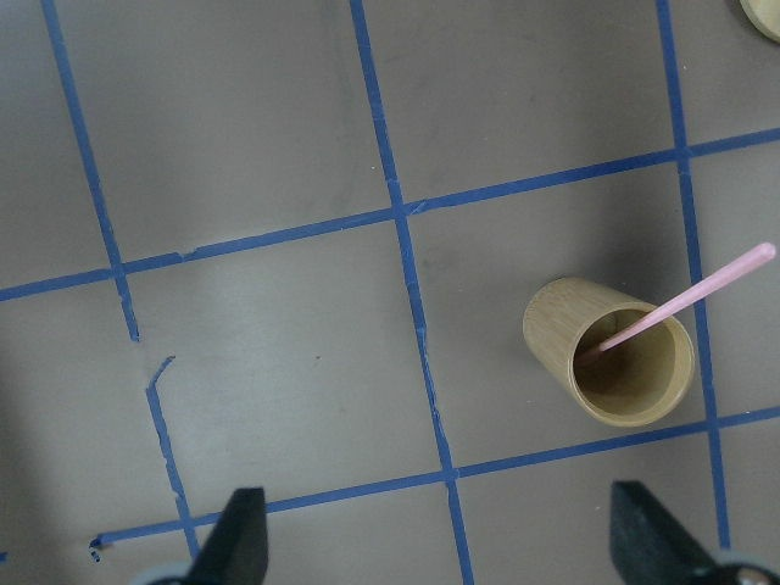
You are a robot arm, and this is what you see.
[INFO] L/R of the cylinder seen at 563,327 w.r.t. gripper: Right
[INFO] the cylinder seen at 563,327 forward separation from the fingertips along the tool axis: 9.0 inches
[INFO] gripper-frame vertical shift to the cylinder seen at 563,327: 0.5 inches up
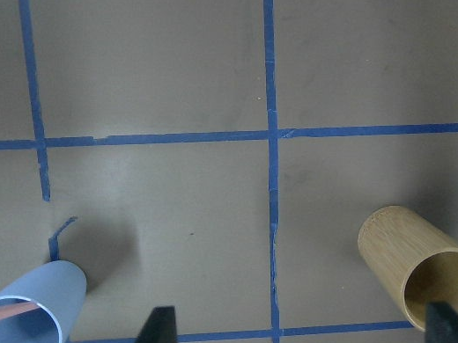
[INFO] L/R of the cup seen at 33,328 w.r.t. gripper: Left
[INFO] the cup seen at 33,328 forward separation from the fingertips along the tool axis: 9.6 inches
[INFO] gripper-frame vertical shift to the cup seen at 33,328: 5.1 inches down
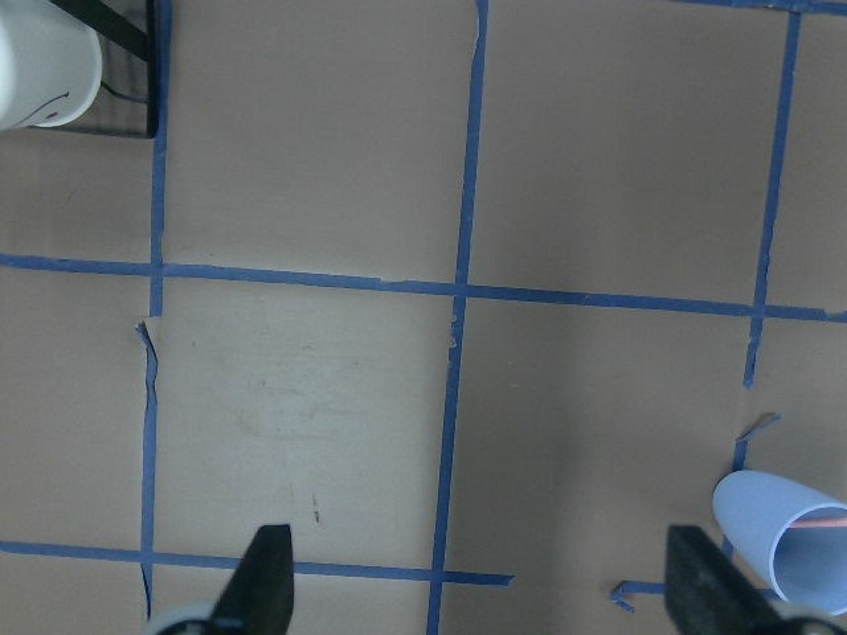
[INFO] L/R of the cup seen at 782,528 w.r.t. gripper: Right
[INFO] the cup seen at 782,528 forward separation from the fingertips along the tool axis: 9.2 inches
